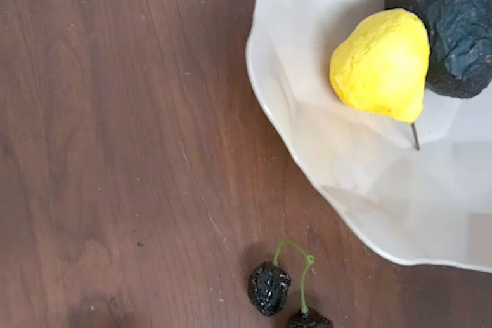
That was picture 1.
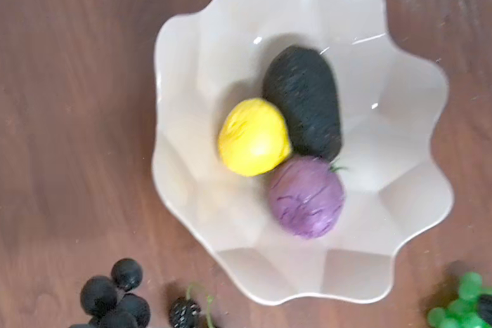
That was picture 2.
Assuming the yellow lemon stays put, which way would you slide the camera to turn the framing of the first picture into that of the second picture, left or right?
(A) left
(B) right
B

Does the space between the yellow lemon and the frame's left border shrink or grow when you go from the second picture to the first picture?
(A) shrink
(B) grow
B

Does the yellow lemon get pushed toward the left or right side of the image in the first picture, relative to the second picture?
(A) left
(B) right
B

